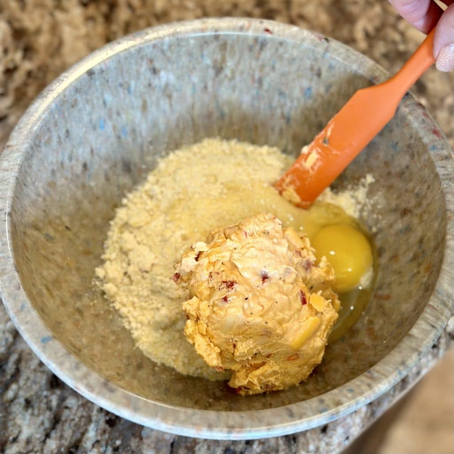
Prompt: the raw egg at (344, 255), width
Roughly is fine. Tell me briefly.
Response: 4 centimetres

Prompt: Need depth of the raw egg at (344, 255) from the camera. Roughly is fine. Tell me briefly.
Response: It's 47 centimetres away.

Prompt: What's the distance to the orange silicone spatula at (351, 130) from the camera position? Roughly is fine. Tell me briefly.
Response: Roughly 46 centimetres from the viewpoint.

